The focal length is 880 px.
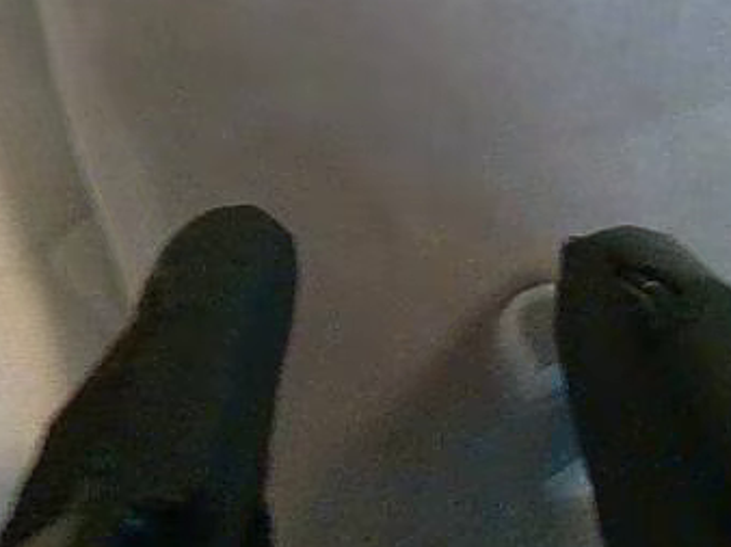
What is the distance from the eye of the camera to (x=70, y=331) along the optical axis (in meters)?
0.203

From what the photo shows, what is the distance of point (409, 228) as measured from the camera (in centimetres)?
12.3

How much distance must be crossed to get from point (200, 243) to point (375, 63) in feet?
0.188

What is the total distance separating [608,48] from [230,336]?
8.5 centimetres

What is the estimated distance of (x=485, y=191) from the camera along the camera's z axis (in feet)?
0.400

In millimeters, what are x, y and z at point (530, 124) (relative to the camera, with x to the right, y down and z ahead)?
(24, -21, 126)

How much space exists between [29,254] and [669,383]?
0.170 m

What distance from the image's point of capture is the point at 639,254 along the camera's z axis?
0.088 m

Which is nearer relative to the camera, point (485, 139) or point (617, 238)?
point (617, 238)

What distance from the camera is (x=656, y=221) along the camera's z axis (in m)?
0.119

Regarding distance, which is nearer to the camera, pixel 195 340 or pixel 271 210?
pixel 195 340

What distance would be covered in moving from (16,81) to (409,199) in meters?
0.156

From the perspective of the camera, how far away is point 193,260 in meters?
0.088

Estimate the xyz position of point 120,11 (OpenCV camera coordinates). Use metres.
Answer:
(-0.052, -0.056, 0.183)

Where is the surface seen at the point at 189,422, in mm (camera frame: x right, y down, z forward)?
(-13, 11, 67)

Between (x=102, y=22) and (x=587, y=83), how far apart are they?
0.363 ft

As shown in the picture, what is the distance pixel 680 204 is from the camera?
0.395 feet

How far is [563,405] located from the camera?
0.332 feet

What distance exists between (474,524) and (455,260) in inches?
1.33

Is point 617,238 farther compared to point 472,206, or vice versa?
point 472,206

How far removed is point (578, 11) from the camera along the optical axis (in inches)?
5.32
